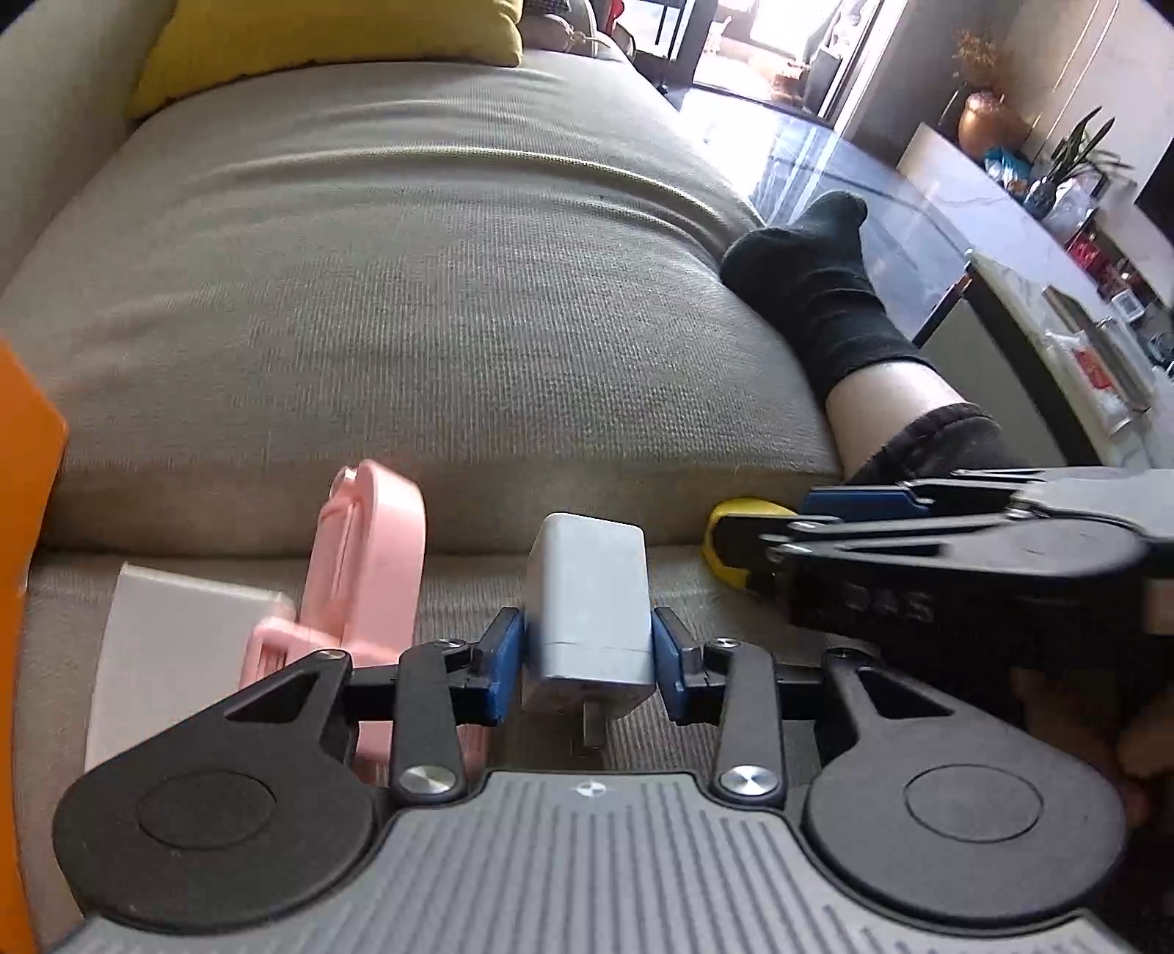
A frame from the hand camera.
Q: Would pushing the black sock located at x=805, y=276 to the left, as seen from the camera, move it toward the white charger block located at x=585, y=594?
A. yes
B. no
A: A
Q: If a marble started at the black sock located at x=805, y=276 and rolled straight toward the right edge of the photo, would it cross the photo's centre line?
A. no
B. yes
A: A
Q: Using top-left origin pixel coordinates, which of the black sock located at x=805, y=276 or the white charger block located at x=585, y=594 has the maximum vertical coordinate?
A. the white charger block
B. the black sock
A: A
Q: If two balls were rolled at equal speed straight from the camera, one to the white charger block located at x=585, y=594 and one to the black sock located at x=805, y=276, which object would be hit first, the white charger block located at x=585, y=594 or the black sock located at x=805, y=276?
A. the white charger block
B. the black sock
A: A
